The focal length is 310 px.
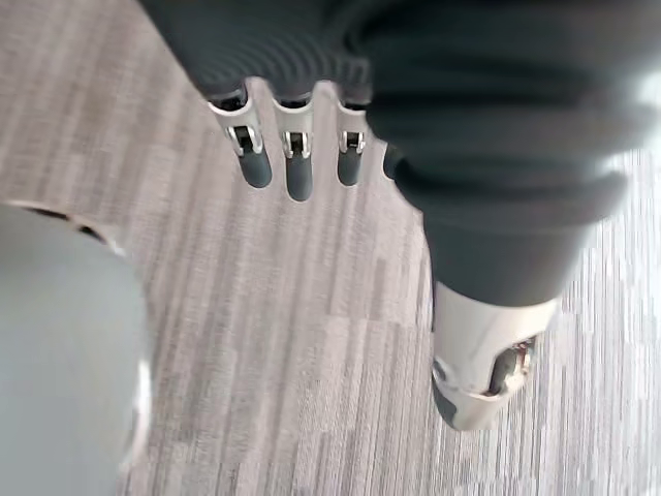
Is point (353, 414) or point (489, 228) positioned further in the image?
point (353, 414)

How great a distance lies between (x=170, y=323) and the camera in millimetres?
588

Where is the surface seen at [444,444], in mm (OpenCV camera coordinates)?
(278, 489, 812)

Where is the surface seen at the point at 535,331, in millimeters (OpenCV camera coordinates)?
(43, 16, 67)

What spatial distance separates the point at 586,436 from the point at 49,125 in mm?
1621

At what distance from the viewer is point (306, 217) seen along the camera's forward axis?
0.735 meters

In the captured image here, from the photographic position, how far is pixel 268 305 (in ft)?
2.218

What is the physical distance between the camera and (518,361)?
7.3 centimetres

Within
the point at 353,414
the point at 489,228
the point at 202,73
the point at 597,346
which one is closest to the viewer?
the point at 489,228

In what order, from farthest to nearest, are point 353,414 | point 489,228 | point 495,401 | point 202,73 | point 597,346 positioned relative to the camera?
point 597,346, point 353,414, point 202,73, point 495,401, point 489,228

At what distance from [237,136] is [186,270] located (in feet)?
1.691

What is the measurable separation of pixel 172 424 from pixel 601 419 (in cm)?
132.2

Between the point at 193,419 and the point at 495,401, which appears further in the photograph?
the point at 193,419

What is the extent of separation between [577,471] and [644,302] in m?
0.776

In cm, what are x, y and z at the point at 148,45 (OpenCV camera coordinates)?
(-38.2, -42.6, 62.2)

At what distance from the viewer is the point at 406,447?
79.9 cm

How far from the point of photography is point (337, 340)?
2.455 feet

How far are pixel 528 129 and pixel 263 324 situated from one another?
67.2 cm

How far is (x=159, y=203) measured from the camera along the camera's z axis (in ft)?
1.977

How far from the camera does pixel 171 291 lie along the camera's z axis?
59.5cm

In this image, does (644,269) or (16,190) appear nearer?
(16,190)

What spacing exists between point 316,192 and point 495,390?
705 millimetres

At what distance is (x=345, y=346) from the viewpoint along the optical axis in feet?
2.480
